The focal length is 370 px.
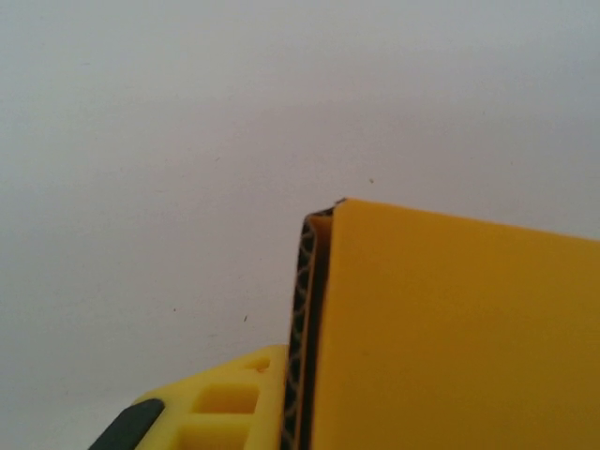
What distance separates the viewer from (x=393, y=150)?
0.18 metres

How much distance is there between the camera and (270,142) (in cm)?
17.7

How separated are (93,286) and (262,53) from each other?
0.14m

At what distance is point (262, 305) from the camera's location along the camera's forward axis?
0.16m

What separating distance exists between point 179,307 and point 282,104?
10.8 centimetres

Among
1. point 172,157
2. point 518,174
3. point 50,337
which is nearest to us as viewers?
point 50,337

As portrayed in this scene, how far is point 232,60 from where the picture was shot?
0.19 m

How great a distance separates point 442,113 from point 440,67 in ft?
0.10

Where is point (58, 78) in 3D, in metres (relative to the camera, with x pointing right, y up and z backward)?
(-0.113, 0.070, -0.173)

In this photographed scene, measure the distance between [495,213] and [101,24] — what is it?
21.9 cm

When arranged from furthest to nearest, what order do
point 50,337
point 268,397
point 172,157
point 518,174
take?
point 518,174 → point 172,157 → point 50,337 → point 268,397

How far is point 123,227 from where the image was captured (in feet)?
0.52

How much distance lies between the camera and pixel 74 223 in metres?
0.16

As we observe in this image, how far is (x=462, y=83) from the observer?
0.20 meters

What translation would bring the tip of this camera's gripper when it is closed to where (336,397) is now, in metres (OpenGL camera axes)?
(0.004, 0.009, 0.039)

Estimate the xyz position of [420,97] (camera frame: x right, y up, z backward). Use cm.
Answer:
(6.6, 6.8, -19.5)

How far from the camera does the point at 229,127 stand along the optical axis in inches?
6.97

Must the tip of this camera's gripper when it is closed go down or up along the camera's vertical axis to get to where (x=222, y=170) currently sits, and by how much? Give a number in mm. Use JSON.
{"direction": "up", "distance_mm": 60}

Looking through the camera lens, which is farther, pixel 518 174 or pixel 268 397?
pixel 518 174

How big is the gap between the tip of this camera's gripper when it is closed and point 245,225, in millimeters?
84

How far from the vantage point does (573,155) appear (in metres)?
0.20

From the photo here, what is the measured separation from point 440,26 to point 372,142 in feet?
0.29

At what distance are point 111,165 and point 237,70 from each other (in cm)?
7.7

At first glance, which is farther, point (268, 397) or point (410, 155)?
point (410, 155)

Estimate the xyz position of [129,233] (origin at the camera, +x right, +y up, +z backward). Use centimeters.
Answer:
(-7.2, -0.4, -15.8)

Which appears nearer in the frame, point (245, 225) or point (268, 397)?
point (268, 397)

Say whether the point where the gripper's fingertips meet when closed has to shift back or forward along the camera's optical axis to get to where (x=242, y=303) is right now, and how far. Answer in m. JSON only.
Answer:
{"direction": "forward", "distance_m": 0.063}
